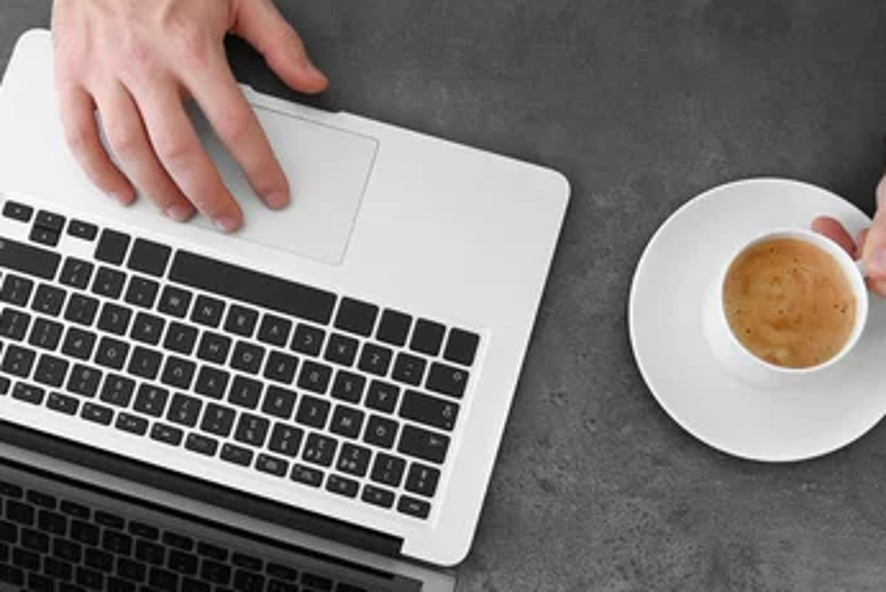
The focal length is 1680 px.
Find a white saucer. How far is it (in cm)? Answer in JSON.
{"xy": [710, 380], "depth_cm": 88.5}
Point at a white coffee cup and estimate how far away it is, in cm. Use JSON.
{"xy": [754, 362], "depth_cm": 84.5}
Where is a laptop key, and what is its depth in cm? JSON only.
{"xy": [252, 288], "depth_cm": 89.6}
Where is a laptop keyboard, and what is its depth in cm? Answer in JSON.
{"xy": [216, 360], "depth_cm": 88.8}
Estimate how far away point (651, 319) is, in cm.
89.1
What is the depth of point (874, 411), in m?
0.88
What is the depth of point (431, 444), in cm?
88.1
